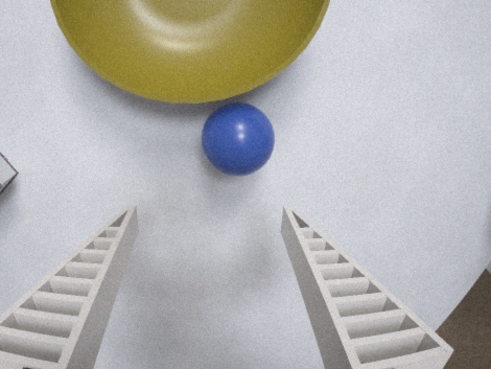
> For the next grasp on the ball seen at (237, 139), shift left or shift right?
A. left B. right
B. right
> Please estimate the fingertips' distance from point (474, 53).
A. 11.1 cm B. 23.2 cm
B. 23.2 cm
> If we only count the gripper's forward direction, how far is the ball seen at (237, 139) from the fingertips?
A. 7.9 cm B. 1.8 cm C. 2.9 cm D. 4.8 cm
B. 1.8 cm
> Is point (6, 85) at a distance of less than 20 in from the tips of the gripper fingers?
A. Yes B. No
A. Yes
